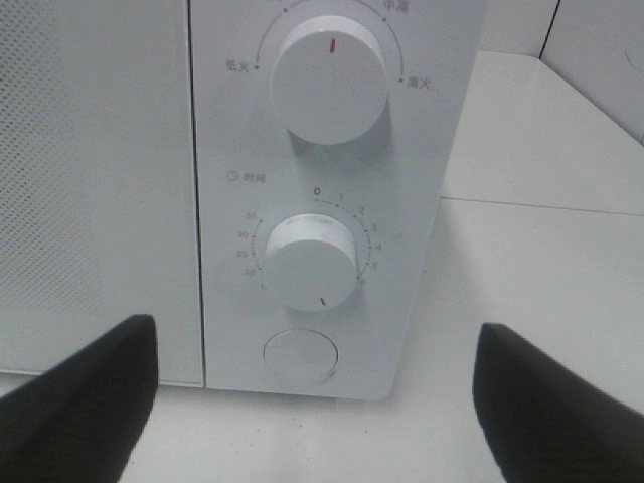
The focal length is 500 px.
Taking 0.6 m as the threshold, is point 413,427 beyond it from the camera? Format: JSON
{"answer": false}
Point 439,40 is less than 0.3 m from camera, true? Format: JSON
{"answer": true}
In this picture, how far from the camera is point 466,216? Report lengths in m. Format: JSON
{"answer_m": 0.447}
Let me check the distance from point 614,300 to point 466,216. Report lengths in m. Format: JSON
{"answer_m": 0.131}
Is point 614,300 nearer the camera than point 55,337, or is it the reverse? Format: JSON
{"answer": "point 55,337"}
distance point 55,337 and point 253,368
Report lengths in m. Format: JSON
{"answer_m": 0.092}
